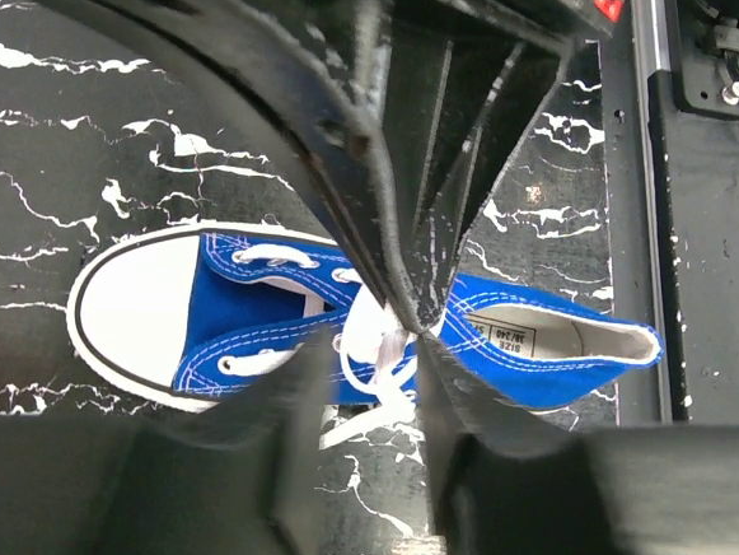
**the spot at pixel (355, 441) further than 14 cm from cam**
yes

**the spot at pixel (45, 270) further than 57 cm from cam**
no

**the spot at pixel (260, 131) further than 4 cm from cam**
yes

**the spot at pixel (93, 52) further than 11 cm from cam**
yes

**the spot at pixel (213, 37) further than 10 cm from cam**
no

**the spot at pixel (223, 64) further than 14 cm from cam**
no

